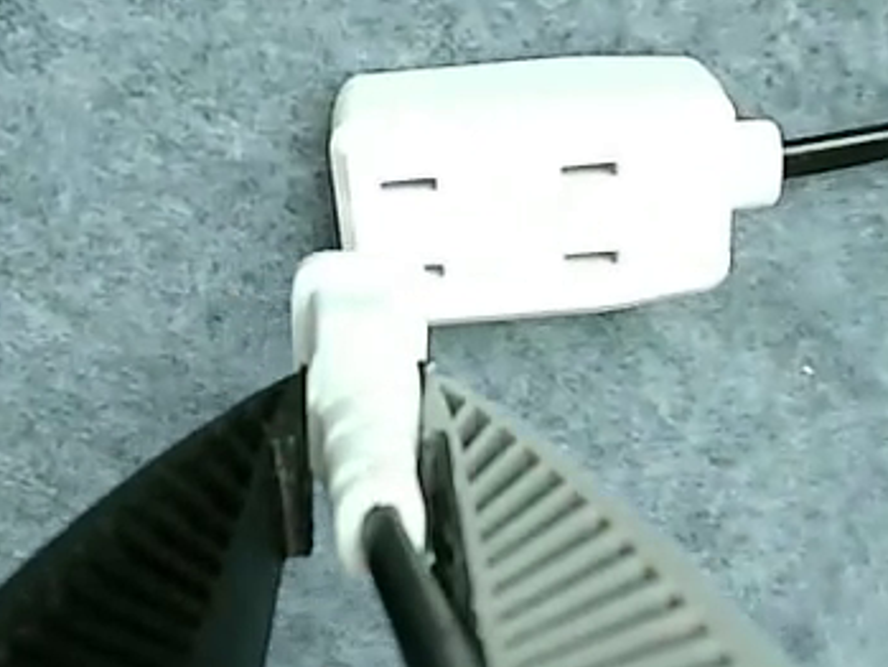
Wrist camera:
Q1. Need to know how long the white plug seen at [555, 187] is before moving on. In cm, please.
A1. 6 centimetres

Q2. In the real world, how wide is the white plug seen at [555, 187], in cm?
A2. 3 centimetres

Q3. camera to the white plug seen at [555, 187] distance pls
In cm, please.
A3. 14 centimetres

